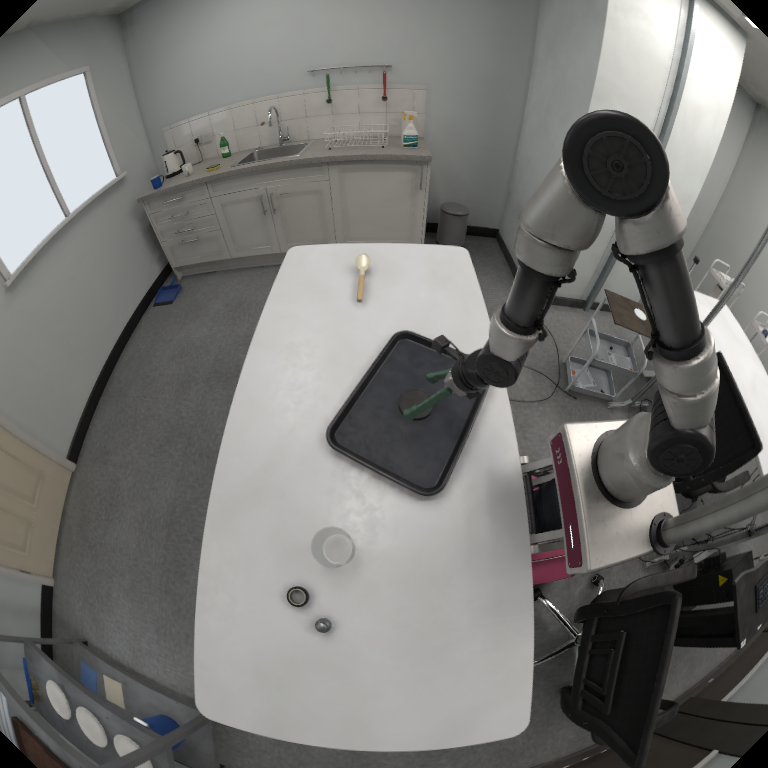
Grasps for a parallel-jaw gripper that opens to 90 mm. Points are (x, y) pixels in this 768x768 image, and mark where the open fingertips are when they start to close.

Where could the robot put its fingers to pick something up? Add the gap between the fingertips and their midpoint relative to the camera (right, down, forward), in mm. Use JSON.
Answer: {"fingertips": [[315, 615], [334, 632]], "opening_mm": 53, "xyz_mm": [-119, 482, 488]}

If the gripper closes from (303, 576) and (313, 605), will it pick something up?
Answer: No

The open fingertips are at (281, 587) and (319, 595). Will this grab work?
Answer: Yes

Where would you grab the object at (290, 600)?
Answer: [[293, 582], [305, 610]]

